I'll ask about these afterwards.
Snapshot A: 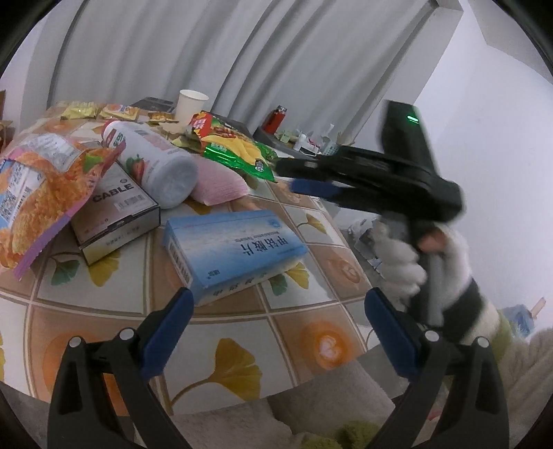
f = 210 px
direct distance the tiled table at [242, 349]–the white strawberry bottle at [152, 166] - 6.7in
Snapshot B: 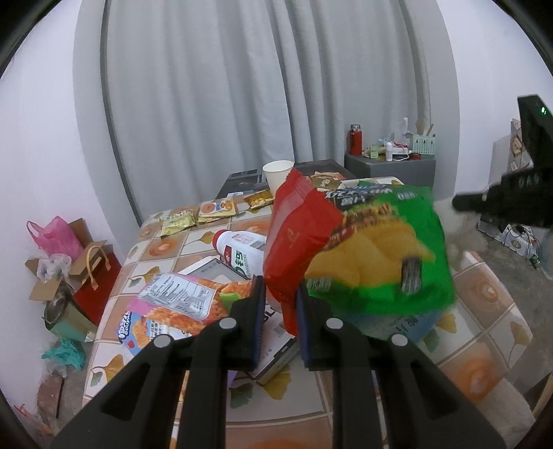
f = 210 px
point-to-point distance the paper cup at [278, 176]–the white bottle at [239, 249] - 10.4in
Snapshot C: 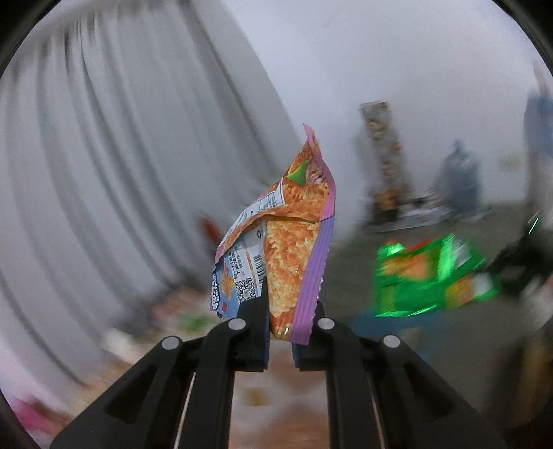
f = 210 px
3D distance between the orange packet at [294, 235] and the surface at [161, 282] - 44.6in
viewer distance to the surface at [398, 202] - 44.9in
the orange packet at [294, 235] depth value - 3.8in
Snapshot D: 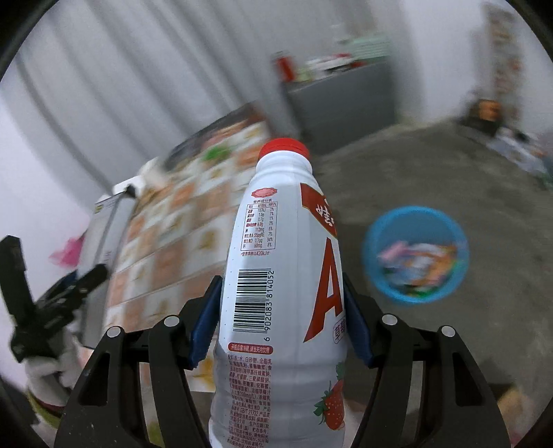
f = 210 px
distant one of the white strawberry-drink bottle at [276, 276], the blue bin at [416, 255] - the blue bin
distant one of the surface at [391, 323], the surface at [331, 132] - the surface at [331, 132]
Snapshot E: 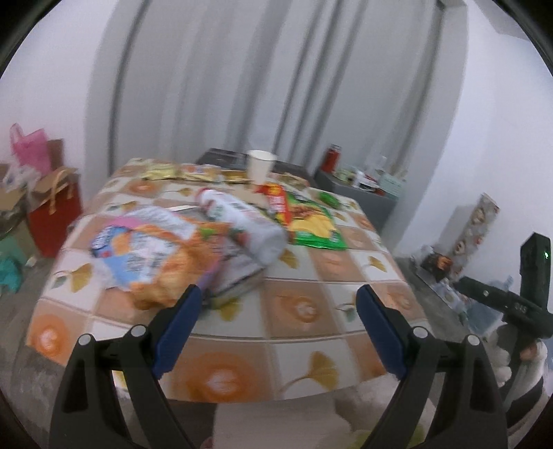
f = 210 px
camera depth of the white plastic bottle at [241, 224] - 11.4in
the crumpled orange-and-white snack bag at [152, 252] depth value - 8.3in
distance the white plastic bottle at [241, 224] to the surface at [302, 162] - 43.5in
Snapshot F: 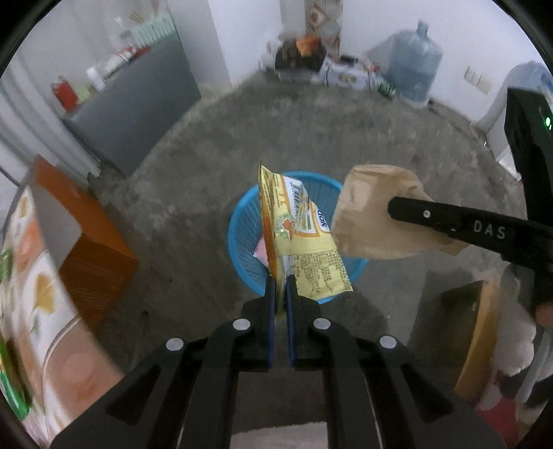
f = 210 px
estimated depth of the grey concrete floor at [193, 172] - 28.0in
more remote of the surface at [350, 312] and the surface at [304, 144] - the surface at [304, 144]
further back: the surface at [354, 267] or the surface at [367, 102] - the surface at [367, 102]
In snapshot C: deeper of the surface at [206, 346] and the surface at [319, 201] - the surface at [319, 201]
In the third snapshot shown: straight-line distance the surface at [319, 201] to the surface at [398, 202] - 50.5in
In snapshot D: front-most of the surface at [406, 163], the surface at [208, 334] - the surface at [208, 334]
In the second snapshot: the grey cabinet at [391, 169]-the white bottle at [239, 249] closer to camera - the white bottle
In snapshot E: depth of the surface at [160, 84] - 32.0in
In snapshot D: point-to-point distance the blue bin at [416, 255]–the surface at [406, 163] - 23.0in
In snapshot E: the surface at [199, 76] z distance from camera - 34.2in
